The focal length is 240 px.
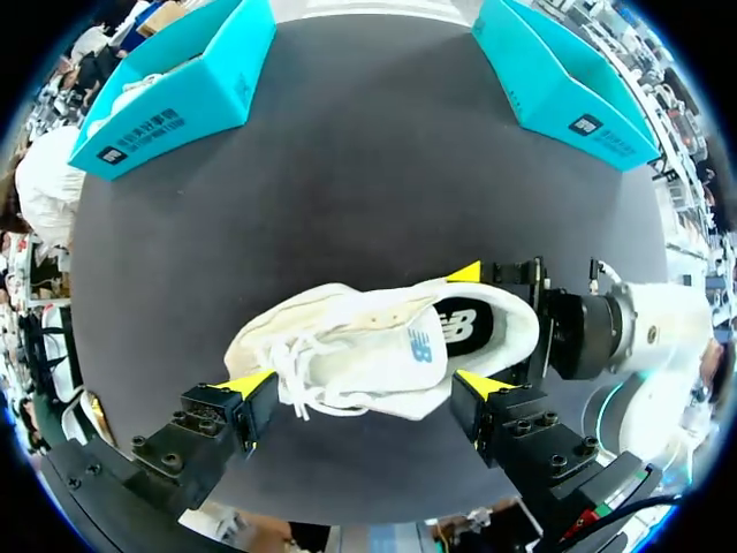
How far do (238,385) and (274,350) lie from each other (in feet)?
0.304

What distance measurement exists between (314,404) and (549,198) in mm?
388

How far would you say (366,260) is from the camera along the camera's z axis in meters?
0.261

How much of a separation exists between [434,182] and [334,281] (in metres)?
0.164

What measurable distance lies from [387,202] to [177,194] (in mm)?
298

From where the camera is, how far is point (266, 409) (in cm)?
9.3

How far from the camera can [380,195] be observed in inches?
10.32

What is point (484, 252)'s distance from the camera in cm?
26.4

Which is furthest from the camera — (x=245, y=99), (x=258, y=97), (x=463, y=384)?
(x=258, y=97)

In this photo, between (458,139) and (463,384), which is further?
(458,139)

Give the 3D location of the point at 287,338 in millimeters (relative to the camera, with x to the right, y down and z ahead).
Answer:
(-62, 44, 181)

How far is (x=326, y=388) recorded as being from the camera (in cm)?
16.8

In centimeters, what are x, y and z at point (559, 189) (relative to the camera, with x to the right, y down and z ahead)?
(29.6, -14.2, 26.7)

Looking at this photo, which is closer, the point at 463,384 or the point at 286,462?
the point at 463,384

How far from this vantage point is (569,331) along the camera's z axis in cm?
14.0

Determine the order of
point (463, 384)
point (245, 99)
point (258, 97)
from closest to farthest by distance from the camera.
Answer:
point (463, 384)
point (245, 99)
point (258, 97)

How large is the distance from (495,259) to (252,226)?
0.292m

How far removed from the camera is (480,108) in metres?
0.266

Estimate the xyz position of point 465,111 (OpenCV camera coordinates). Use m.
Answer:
(0.143, -0.245, 0.265)

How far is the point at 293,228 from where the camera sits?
26.0cm

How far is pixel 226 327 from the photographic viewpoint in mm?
258

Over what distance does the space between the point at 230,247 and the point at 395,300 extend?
0.682 feet

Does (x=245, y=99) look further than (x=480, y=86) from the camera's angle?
No
